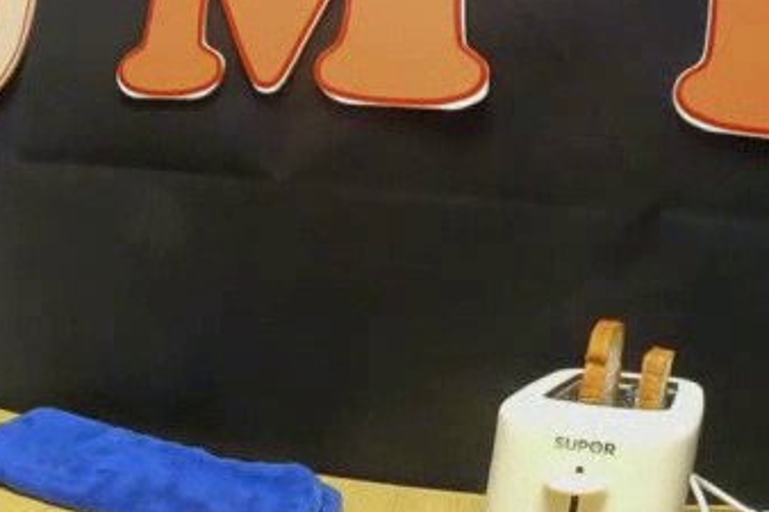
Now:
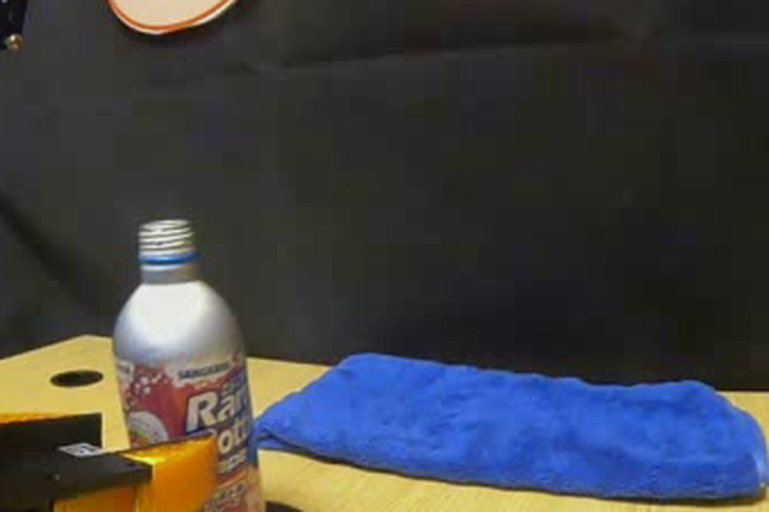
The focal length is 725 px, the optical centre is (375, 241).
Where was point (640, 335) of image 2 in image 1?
[260, 417]
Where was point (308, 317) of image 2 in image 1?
[8, 370]
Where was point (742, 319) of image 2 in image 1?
[344, 414]
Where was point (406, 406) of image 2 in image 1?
[63, 451]
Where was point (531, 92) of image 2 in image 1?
[192, 210]
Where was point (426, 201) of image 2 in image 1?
[104, 288]
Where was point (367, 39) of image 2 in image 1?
[80, 148]
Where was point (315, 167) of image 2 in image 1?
[26, 247]
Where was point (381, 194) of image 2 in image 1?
[72, 277]
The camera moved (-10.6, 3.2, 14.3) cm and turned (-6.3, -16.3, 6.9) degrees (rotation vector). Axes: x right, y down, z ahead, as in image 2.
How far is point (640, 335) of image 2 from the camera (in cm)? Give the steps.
In image 1: (260, 417)
Lens distortion: too large to triangulate
Estimated depth ≈ 54.2 cm
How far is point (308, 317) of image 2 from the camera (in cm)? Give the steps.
In image 1: (8, 370)
Lens distortion: too large to triangulate
Estimated depth ≈ 69.0 cm
